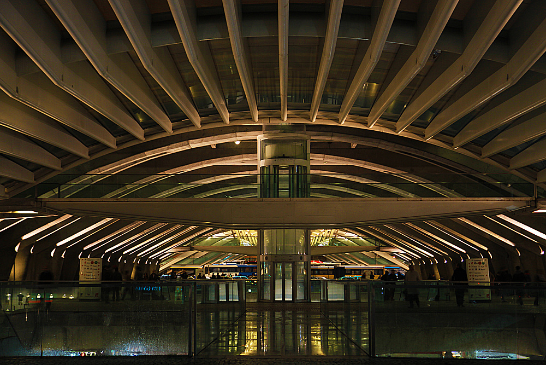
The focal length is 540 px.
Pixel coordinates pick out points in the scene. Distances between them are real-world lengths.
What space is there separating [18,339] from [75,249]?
30506mm

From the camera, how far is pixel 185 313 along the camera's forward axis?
7.42 meters

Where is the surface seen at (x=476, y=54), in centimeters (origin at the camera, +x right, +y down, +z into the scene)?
(418, -262, 1100)

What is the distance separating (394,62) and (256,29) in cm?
429

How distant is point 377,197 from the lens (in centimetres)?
2062

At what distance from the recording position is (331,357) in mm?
7316

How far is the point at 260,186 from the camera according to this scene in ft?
69.6

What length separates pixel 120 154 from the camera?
1037 inches

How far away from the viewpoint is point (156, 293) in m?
7.41

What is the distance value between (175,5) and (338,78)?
794 centimetres

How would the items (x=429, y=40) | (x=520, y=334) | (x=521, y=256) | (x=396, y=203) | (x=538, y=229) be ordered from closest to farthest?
(x=520, y=334) < (x=429, y=40) < (x=396, y=203) < (x=538, y=229) < (x=521, y=256)

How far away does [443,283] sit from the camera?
1117 centimetres

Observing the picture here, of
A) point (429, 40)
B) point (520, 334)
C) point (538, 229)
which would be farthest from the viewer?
point (538, 229)

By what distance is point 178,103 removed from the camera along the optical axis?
15695 millimetres

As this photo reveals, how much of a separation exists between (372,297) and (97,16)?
25.9 feet

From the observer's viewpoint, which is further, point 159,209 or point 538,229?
point 538,229

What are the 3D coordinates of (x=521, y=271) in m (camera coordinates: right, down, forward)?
(15.94, 5.67, 34.31)

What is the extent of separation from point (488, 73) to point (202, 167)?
19000 millimetres

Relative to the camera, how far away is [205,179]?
21.4 m

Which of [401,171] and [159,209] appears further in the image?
[401,171]

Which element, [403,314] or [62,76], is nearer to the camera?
[403,314]

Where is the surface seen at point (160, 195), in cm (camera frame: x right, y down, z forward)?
(-439, 51, 2097)

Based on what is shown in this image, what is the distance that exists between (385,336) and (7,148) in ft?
43.8
